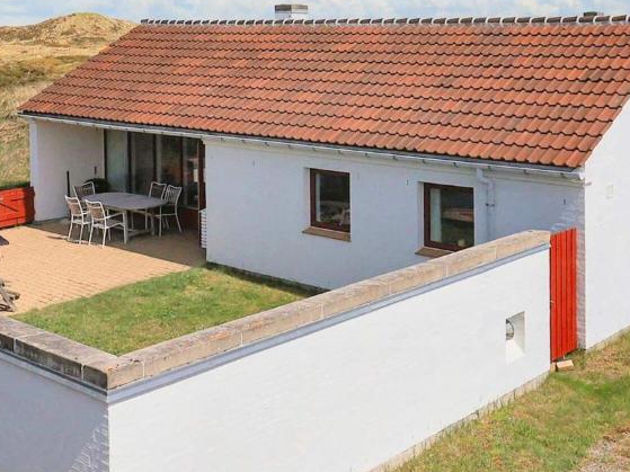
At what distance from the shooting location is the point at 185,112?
17.7 m

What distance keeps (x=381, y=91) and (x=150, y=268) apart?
5.41 m

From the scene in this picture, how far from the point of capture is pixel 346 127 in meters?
15.0

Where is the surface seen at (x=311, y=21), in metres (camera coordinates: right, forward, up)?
(-0.07, 19.65, 4.63)

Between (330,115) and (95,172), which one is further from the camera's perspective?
(95,172)

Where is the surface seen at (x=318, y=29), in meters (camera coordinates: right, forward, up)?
(0.07, 19.06, 4.32)

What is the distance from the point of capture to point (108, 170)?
71.9 ft

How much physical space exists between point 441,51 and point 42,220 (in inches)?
405

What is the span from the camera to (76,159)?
21.5 meters

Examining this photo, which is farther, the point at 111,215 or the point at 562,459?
the point at 111,215

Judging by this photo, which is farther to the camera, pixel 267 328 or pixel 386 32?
pixel 386 32

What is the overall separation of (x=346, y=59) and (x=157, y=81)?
452 cm

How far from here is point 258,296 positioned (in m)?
15.4

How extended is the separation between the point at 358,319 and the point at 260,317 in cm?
134

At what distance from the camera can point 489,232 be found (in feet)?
44.1

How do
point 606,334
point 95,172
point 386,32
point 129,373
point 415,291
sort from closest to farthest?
point 129,373 < point 415,291 < point 606,334 < point 386,32 < point 95,172

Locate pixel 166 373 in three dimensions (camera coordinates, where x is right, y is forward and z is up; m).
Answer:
(-1.13, 7.09, -1.04)

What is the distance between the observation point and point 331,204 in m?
15.6

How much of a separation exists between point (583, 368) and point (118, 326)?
658cm

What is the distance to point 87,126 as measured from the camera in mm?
20746

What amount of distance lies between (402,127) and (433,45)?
2.96 meters

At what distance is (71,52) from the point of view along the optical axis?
245 ft

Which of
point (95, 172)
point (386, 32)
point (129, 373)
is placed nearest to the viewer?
point (129, 373)
